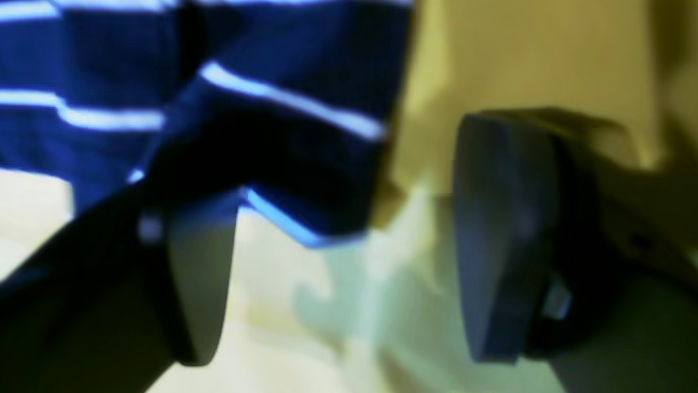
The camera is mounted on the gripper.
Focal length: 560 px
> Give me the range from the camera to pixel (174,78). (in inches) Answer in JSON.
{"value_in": 5.1}
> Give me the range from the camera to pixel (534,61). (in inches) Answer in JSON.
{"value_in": 3.6}
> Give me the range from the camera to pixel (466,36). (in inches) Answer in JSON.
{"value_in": 3.8}
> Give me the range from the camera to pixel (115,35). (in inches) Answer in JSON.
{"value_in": 5.1}
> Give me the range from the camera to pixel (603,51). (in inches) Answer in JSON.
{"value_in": 3.4}
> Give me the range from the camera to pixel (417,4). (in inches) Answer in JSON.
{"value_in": 3.9}
